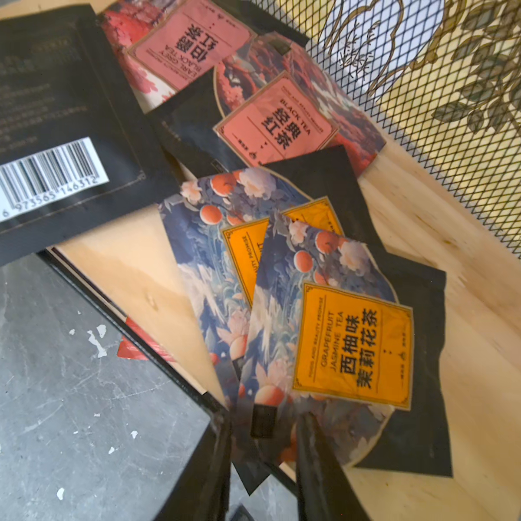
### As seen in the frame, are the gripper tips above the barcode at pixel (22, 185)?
no

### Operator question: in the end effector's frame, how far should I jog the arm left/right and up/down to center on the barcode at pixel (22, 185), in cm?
left 8.0 cm and up 6.6 cm

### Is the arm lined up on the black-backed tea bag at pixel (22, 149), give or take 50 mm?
no

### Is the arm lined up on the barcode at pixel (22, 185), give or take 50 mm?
no

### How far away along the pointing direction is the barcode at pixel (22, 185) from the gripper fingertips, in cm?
3.4 cm

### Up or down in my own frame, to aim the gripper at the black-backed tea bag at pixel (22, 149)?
up

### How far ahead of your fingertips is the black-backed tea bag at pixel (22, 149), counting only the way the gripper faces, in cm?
4.2 cm

